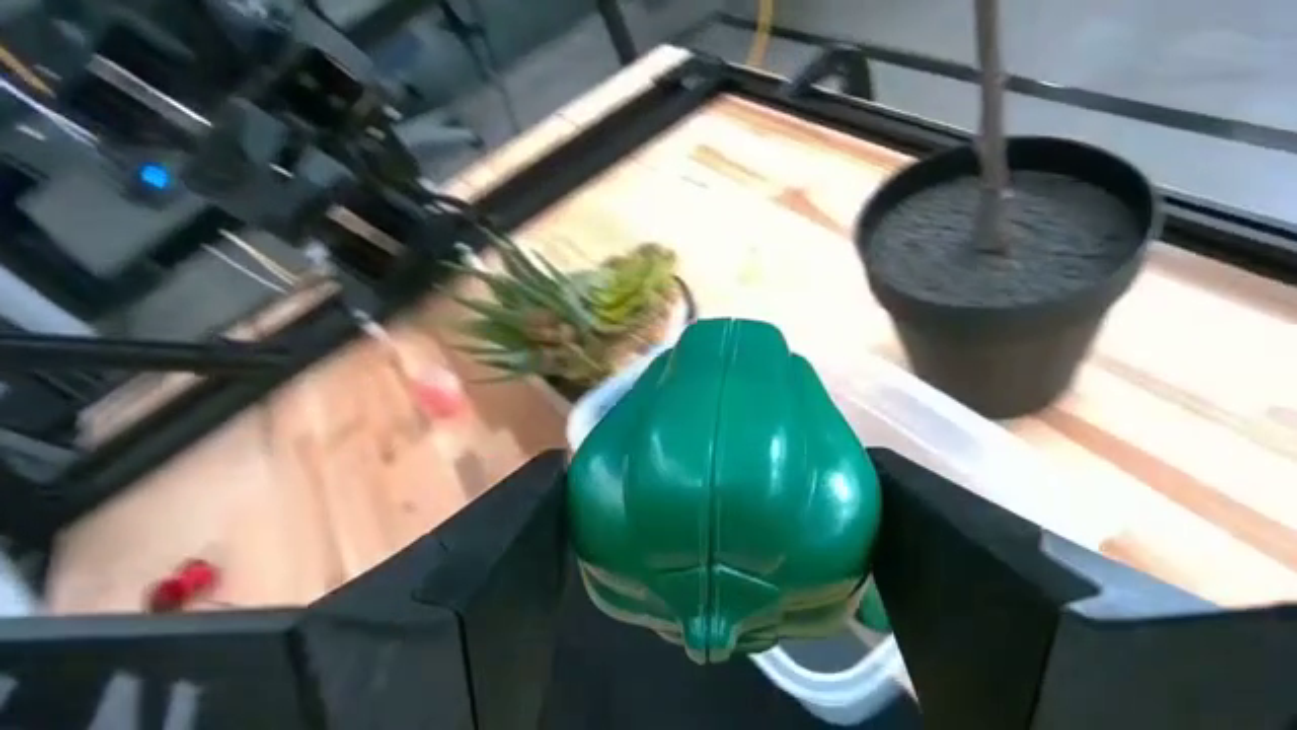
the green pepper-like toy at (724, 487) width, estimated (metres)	0.045
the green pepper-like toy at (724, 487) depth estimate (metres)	0.082
